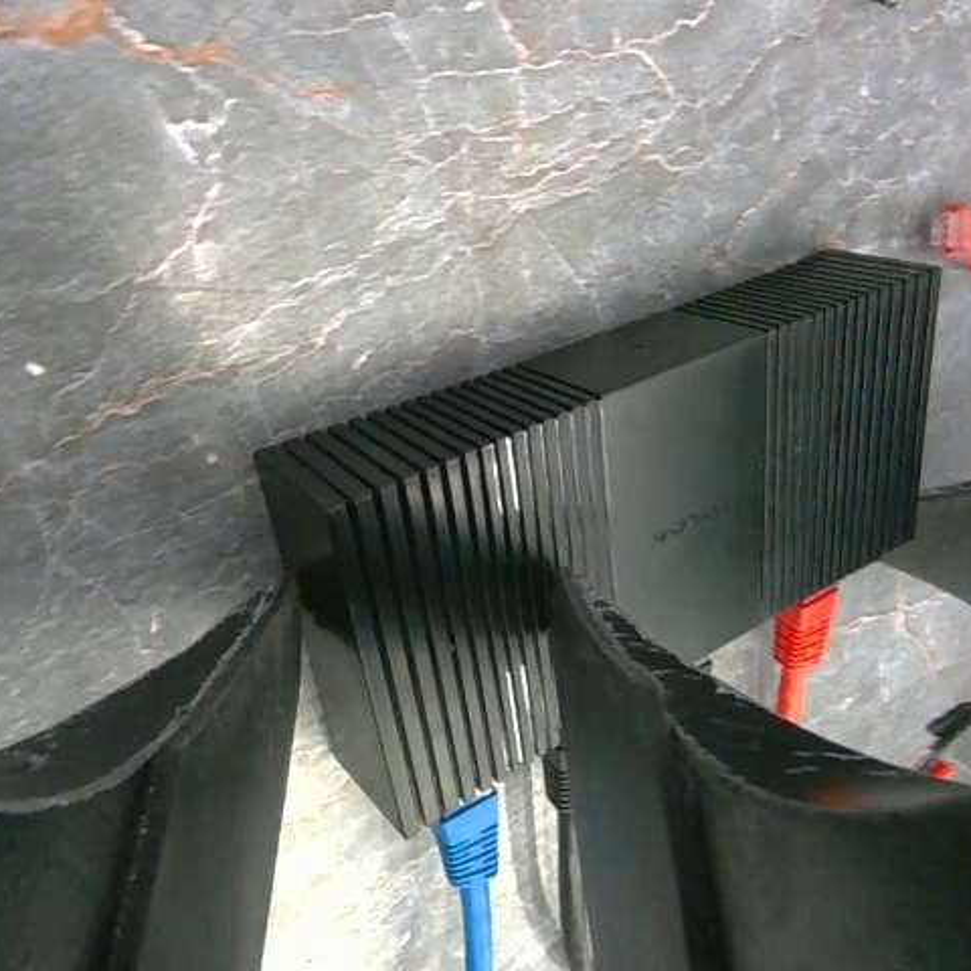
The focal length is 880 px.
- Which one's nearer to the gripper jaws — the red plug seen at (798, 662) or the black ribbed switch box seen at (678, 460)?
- the black ribbed switch box
